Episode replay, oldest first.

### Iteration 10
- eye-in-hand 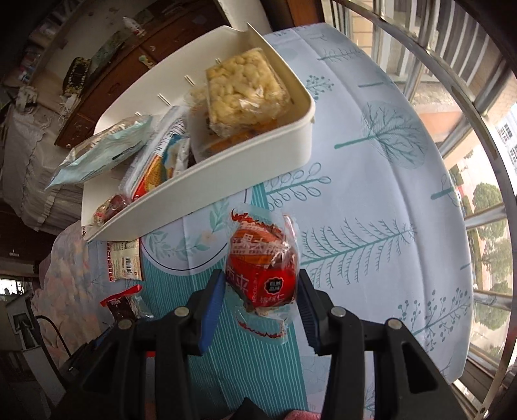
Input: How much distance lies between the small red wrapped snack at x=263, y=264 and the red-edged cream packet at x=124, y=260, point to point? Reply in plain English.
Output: Somewhere around 26.8 centimeters.
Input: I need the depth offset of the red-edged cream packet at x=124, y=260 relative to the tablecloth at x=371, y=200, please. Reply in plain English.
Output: 7.7 centimeters more distance.
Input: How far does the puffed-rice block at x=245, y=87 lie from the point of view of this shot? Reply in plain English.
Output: 13.3 centimeters or so.
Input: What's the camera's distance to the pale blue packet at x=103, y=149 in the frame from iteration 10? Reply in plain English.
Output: 15.7 centimeters, roughly.

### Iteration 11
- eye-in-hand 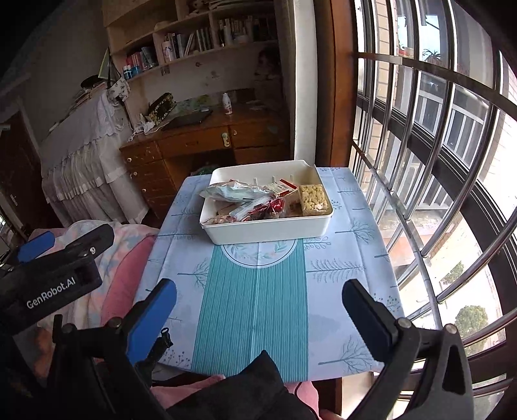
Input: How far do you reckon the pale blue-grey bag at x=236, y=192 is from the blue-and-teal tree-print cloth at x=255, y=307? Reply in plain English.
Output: roughly 26.3 centimeters
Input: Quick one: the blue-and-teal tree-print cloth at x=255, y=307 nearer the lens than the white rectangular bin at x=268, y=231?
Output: Yes
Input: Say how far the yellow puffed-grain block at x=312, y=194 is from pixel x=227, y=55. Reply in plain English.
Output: roughly 135.9 centimeters
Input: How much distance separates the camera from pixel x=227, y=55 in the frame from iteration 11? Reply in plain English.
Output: About 106.0 centimeters.
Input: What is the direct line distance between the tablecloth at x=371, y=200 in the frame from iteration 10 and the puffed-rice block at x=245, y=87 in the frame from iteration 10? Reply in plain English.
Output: About 16.0 centimeters, straight-line.
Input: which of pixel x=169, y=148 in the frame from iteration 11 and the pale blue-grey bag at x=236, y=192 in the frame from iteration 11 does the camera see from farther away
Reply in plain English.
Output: Pixel x=169, y=148 in the frame from iteration 11 sits farther back.
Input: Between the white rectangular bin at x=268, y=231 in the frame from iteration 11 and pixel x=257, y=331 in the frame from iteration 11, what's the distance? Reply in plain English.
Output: About 22.7 centimeters.
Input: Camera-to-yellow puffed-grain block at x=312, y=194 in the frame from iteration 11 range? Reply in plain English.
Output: The camera is 47.4 centimeters from the yellow puffed-grain block at x=312, y=194 in the frame from iteration 11.
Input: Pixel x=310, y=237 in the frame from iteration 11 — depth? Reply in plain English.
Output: 48.4 centimeters or so.
